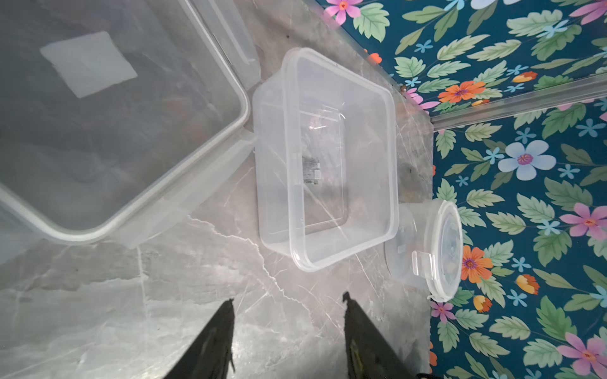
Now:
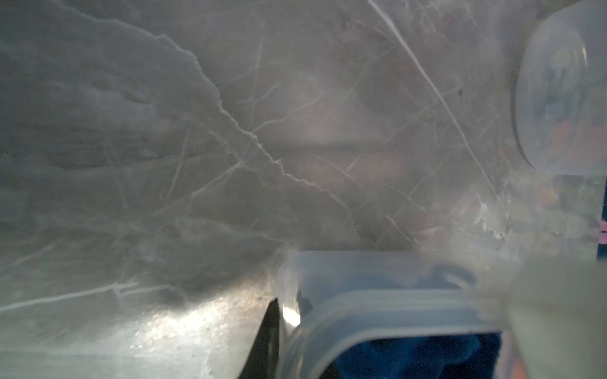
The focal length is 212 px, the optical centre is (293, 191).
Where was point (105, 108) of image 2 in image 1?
[223, 273]
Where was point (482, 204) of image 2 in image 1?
[370, 301]
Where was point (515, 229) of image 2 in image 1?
[387, 313]
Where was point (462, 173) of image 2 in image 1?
[361, 285]
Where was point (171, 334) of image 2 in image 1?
out of view
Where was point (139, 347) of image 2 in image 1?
out of view
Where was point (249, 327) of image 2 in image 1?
out of view
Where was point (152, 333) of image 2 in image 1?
out of view
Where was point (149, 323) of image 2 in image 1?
out of view
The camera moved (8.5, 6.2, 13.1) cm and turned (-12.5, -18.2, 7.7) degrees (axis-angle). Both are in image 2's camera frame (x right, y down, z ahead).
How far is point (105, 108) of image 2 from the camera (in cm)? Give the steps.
In image 1: (223, 273)
Lens distortion: small
Corrected for the turn = (223, 273) rotated by (12.5, 18.2, -7.7) degrees = (302, 224)
Parallax in x = 302 - 105 = 197 px
Pixels from centre = 302 - 293 = 9 px
Depth = (focal length · move right - pixels from centre · move ahead) / parallax = (212 · 8.5 - 9 · 13.1) / 197 = (1802 - 117.9) / 197 = 1684.1 / 197 = 8.5 cm
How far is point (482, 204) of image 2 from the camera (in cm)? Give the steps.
In image 1: (370, 301)
Lens distortion: small, but non-square pixels can throw off triangulation
Estimated depth ≈ 19.1 cm
